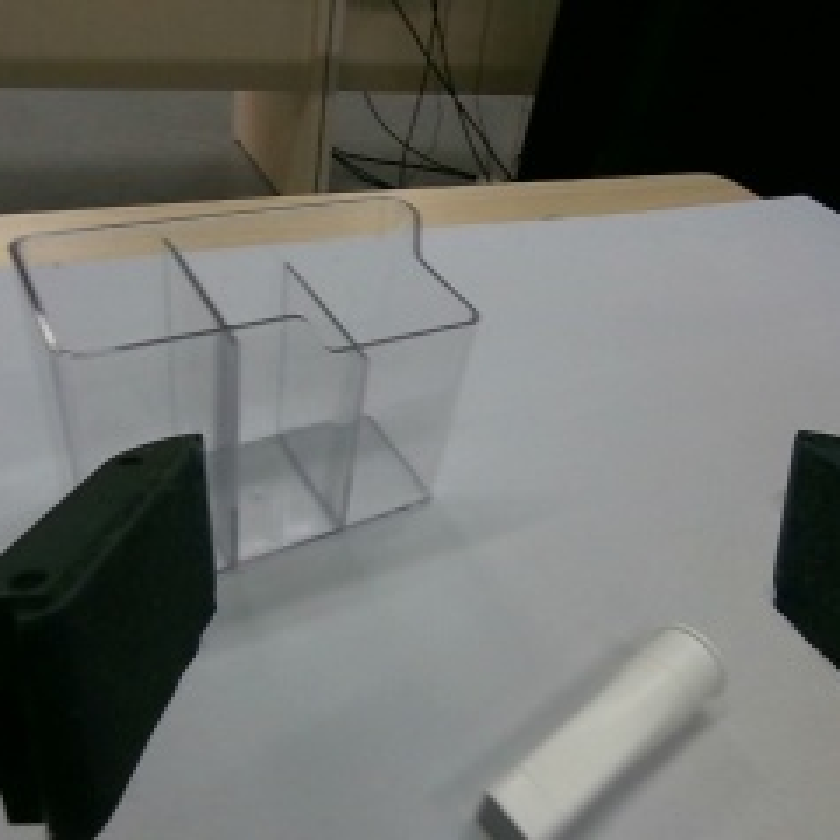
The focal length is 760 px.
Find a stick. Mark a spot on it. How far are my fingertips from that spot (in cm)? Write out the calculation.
Where the fingertips would meet: pixel (501, 470), depth ≈ 11.4 cm
Stick: pixel (607, 726), depth ≈ 21.6 cm
Ahead = object depth - fingertip depth = 21.6 - 11.4 = 10.2 cm
Right of the fingertips ≈ 3.9 cm
Down from the fingertips ≈ 8.0 cm
Straight-line distance = √(ahead² + right² + down²) = √(10.2² + 3.9² + 8.0²) = 13.5 cm
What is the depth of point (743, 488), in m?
0.343
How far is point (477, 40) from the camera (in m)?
1.671
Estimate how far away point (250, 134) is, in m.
2.089
